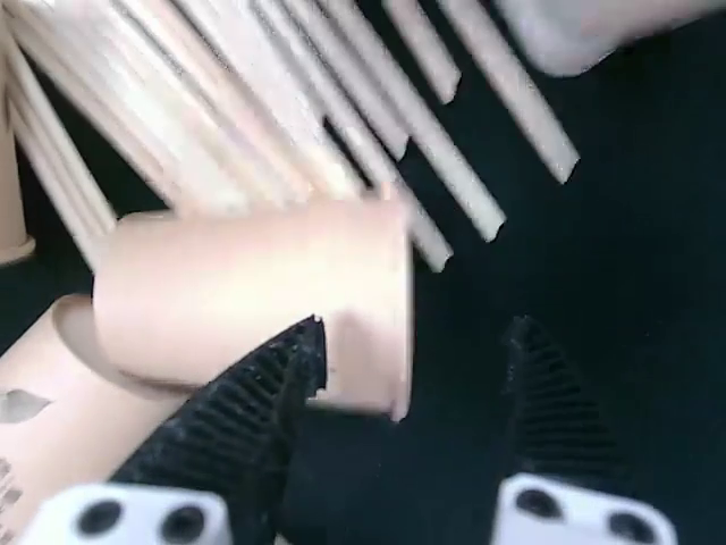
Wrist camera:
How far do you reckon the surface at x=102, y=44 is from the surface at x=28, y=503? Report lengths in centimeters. 14.7 centimeters
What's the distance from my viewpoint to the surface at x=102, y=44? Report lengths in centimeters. 17.7 centimeters
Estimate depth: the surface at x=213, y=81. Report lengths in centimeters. 18.2 centimeters
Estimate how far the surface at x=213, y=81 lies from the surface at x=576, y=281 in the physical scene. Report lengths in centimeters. 16.3 centimeters
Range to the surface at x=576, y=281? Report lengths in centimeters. 21.6 centimeters
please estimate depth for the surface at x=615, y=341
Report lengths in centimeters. 22.4 centimeters
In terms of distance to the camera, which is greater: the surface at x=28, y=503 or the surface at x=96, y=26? the surface at x=96, y=26
